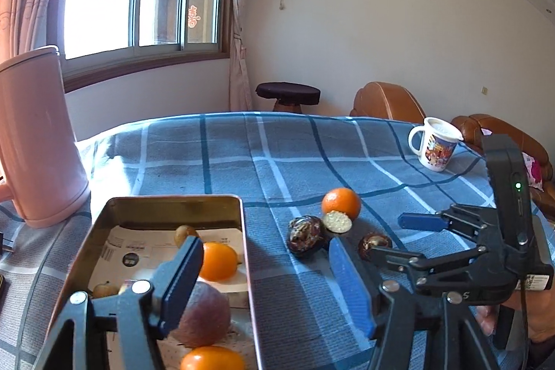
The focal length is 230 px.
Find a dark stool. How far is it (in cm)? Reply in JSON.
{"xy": [288, 94], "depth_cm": 195.4}
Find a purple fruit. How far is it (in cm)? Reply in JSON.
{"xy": [205, 321], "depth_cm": 12.8}
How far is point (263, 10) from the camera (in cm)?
206.1
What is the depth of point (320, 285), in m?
0.199
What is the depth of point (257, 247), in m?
0.239
